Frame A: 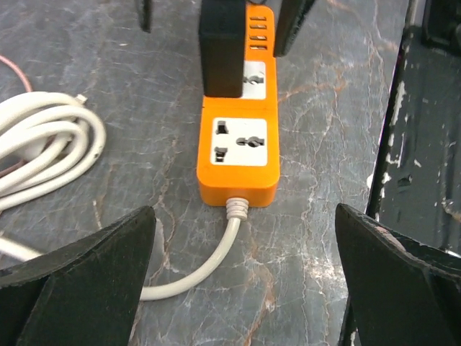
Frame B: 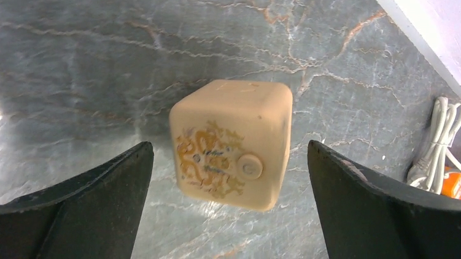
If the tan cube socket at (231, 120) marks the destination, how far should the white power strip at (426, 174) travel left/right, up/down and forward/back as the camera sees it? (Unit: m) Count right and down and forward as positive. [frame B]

[-0.312, -0.096, -0.304]

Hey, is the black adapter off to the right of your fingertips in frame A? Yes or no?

No.

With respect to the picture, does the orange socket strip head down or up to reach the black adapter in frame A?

up

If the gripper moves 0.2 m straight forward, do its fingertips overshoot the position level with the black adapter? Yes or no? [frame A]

Yes.

